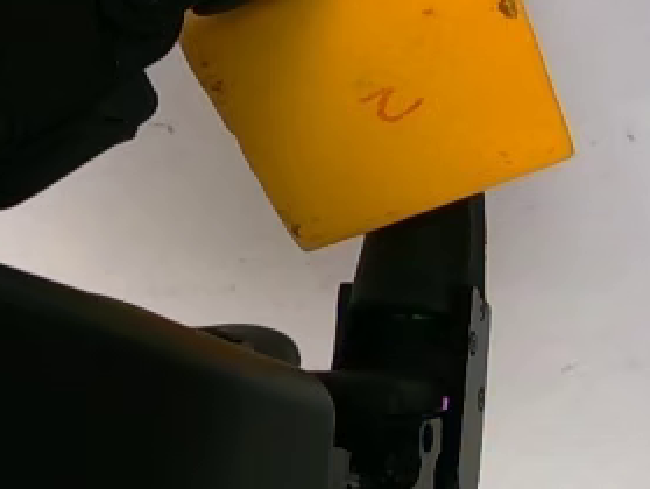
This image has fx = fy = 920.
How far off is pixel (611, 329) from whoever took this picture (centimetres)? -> 31.5 cm.
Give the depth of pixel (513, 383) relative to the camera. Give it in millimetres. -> 329 mm.
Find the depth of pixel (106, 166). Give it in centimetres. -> 26.4 cm.
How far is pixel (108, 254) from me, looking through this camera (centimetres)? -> 28.4 cm.
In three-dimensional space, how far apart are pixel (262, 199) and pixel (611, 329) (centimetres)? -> 12.8 cm.
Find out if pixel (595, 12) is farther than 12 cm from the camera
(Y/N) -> Y.
